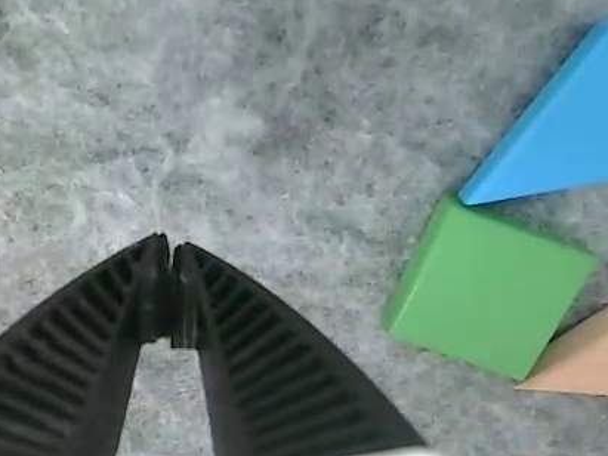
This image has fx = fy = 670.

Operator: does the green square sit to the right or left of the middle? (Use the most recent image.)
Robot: right
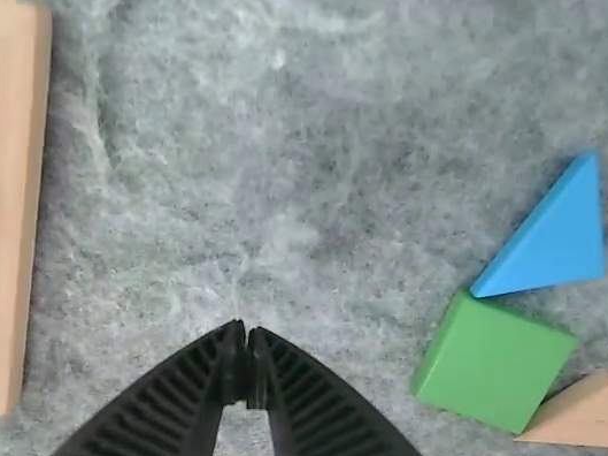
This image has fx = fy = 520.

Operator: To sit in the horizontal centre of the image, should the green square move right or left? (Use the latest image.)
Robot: left
